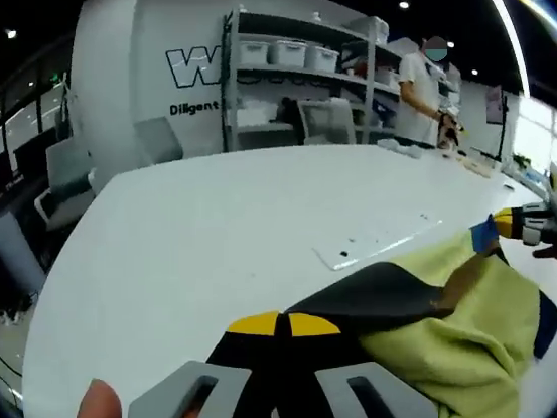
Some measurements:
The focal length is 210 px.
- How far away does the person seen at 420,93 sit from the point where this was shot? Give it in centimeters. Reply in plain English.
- The z-distance from the camera to the person seen at 420,93 is 104.1 centimeters.
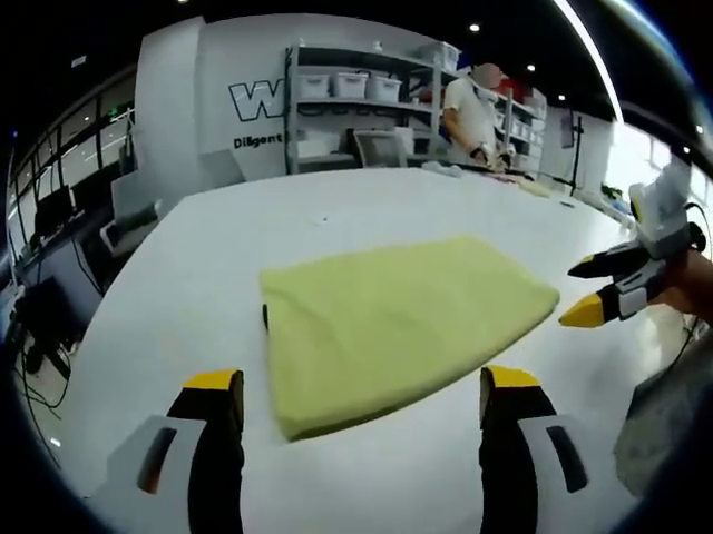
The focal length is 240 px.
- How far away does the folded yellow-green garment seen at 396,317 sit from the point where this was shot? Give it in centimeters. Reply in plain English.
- The z-distance from the camera to the folded yellow-green garment seen at 396,317 is 24.1 centimeters.
